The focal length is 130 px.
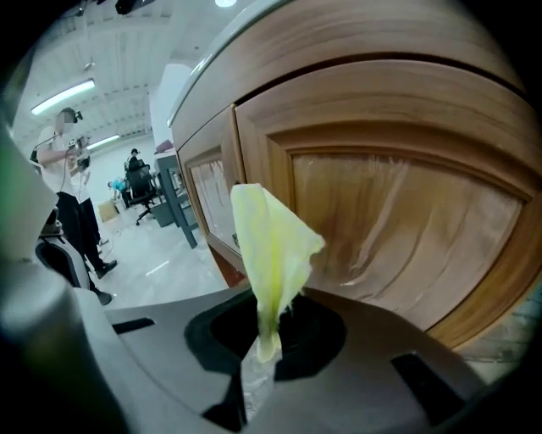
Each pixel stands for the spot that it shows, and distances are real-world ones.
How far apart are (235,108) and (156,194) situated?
320.5cm

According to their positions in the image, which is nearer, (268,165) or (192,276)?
(268,165)

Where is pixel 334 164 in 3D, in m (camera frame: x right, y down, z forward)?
(0.041, -0.035, 0.073)

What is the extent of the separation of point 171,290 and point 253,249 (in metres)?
0.98

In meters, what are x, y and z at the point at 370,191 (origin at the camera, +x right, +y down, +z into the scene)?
(0.061, -0.017, 0.066)

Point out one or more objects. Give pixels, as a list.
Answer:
- cabinet door [398,212]

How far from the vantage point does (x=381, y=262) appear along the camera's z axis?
0.08 meters

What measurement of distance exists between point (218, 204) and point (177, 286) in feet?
2.84

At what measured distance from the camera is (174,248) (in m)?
1.06

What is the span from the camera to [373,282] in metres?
0.09

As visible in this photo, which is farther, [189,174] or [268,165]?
[189,174]

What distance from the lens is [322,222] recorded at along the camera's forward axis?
99 mm

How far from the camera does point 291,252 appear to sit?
8.9 centimetres

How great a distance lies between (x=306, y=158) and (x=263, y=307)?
0.362ft

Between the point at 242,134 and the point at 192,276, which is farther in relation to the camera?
the point at 192,276

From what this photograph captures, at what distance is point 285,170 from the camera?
9.7 centimetres

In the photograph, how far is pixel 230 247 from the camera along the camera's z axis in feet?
0.89

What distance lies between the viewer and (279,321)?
0.256 feet
